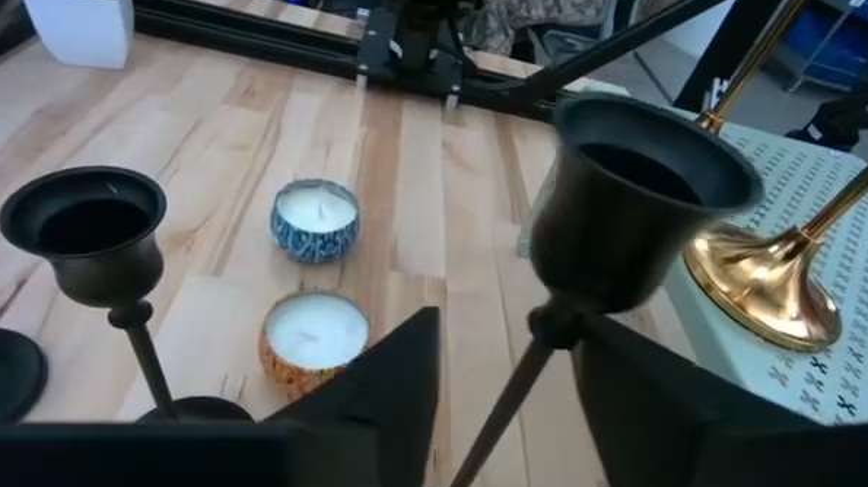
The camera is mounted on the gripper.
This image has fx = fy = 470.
Tell me whether the gold candle stick holder @ (749, 269) is left or right of the end effector. Right
Given the gripper's current pointing direction, how far ahead of the fingertips is the gold candle stick holder @ (749, 269)? 81 mm
